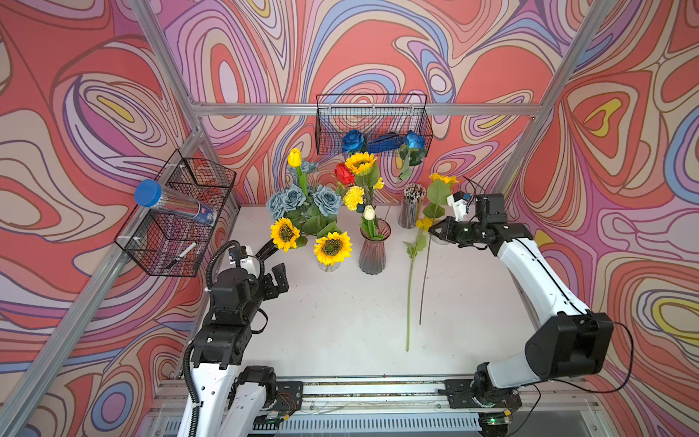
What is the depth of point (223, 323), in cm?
51.2
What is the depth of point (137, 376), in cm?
69.1
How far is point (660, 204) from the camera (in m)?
0.576
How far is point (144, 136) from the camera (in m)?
0.721
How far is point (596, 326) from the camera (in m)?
0.437
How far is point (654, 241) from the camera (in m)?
0.585
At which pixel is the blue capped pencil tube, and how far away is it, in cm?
(149, 192), 64.0 cm
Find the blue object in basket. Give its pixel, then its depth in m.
(390, 141), 0.908 m
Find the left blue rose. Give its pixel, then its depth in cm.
(352, 140), 75.5 cm
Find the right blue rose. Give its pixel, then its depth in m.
(413, 151), 0.776 m
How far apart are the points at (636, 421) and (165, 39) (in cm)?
157.1
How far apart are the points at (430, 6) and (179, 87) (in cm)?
77.8
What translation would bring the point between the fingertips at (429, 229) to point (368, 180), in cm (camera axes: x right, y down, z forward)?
-19.2, -14.2, -6.1
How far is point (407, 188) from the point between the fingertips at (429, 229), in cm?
25.5
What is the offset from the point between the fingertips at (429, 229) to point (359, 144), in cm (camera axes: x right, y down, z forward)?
-21.8, -24.4, -6.8
